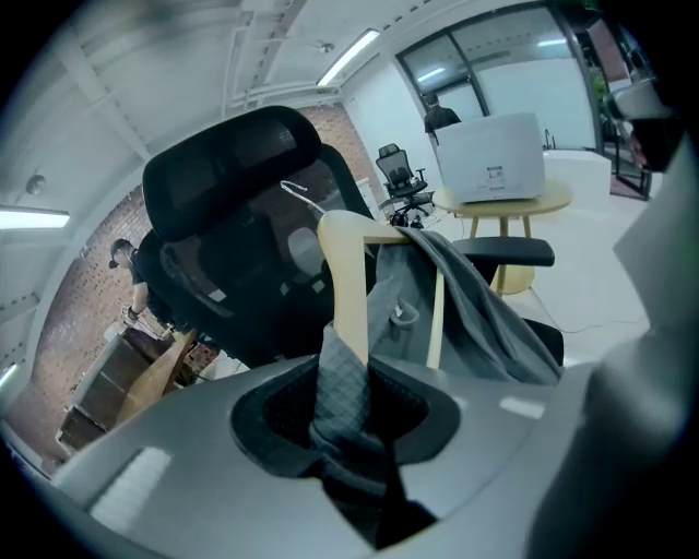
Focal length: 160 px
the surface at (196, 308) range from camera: 22.3 centimeters
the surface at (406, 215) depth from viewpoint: 208.0 centimeters
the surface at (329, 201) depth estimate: 36.5 centimeters
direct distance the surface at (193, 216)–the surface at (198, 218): 0.8 centimeters
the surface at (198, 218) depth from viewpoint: 20.9 centimeters
